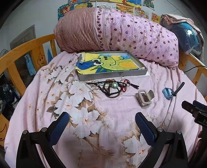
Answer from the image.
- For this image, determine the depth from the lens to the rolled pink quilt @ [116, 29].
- 39.6cm.
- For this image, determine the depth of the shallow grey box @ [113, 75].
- 34.7cm.
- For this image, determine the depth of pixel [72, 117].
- 20.4cm.
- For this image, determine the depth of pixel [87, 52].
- 57.7cm.
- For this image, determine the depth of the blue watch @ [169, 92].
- 25.4cm.
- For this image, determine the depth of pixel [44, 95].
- 23.6cm.
